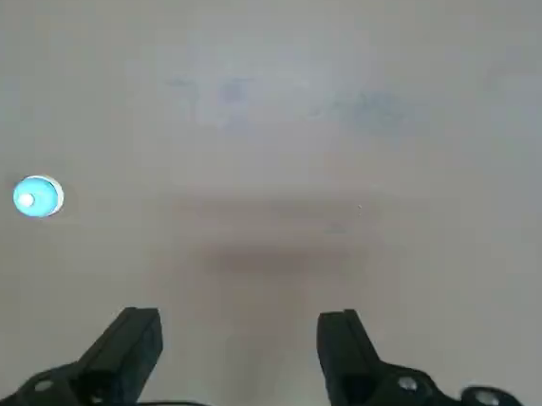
I need the actual distance from the spot at pixel (441,244) to the bell seen at (36,198), not the on-screen one. Measure in cm. Answer in JSON.
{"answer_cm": 62.8}
From where this photo was taken, how far away is the bell seen at (36,198)? Measure in cm. Answer in JSON.
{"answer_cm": 52.5}
What is the distance between the spot at pixel (536,271) and the spot at pixel (233,257), measured point to point? Measure in cm. Answer in JSON.
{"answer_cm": 50.7}
For this image, determine the depth of the spot at pixel (433,46). Measure in cm. Answer in JSON.
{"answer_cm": 53.9}
